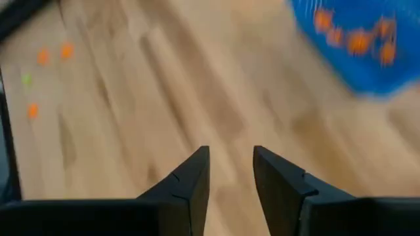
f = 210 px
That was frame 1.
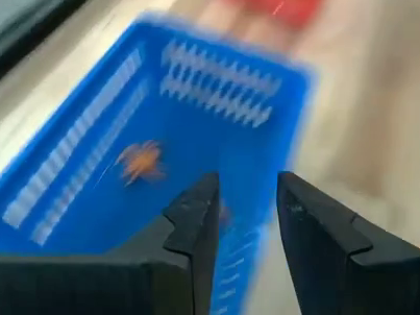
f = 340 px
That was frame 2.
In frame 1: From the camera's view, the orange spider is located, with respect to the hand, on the right.
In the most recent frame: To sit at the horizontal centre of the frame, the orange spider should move right.
